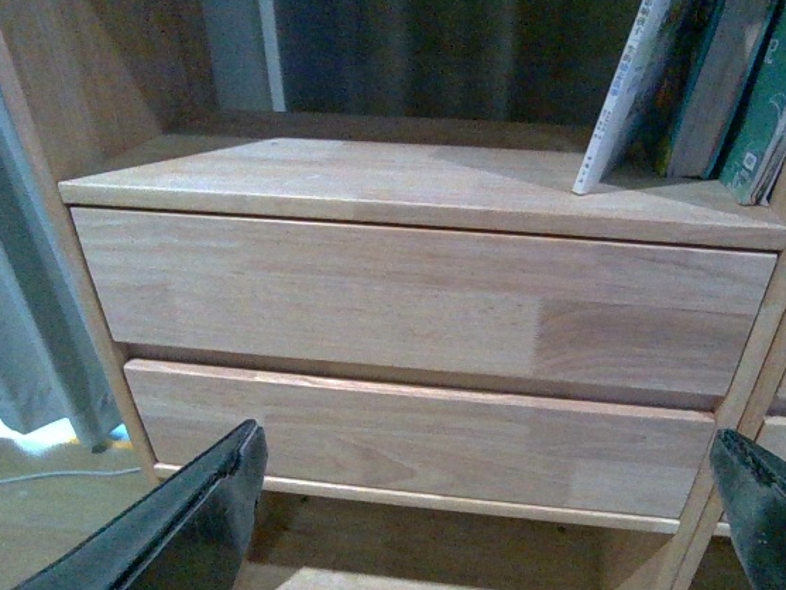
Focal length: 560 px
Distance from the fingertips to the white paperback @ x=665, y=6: thirty-nine centimetres.
